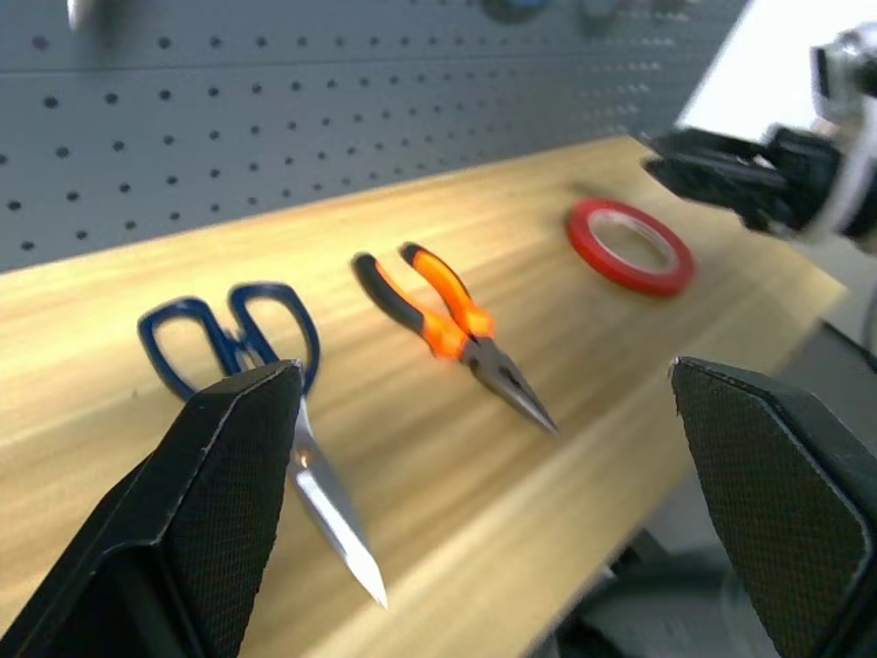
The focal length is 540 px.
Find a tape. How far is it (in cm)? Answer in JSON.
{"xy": [668, 280], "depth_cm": 43.2}
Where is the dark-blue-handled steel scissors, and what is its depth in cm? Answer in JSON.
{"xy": [229, 346], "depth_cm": 27.8}
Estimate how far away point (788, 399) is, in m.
0.076
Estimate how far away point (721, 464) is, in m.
0.086
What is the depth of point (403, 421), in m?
0.291
